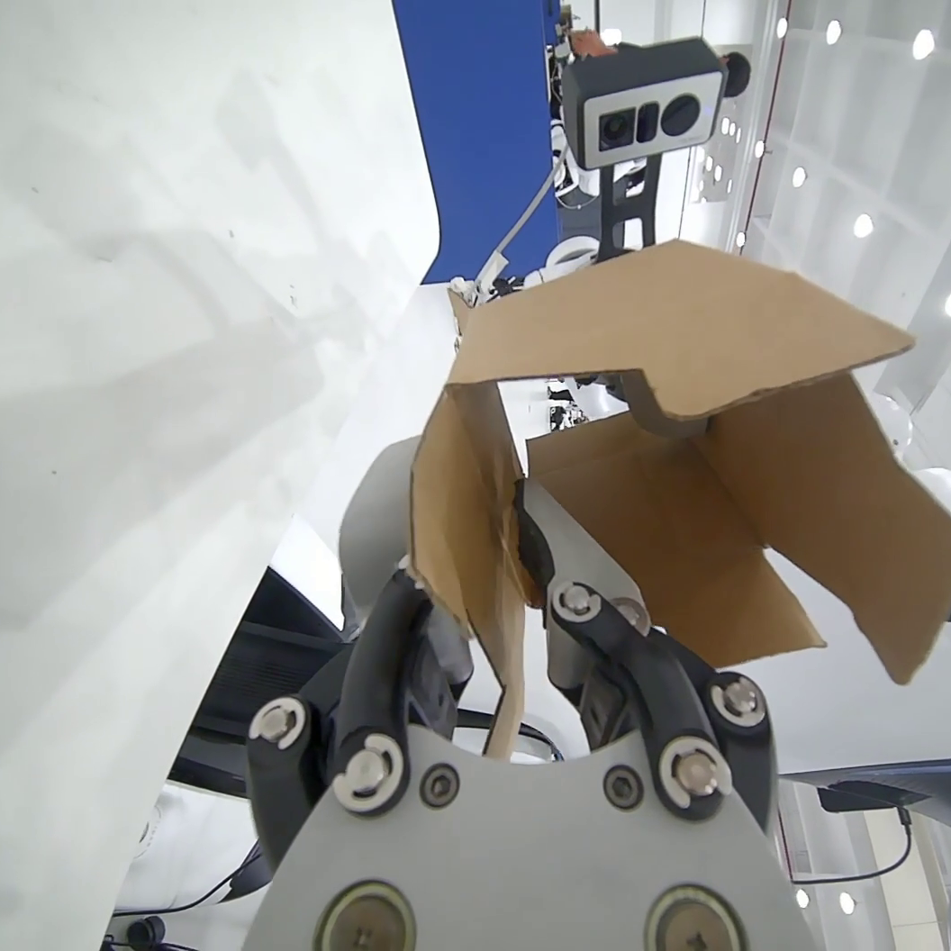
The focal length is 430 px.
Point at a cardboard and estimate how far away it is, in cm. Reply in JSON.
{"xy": [792, 466], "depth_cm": 11.7}
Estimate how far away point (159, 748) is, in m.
0.177
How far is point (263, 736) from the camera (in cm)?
6.4
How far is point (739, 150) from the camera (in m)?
6.299
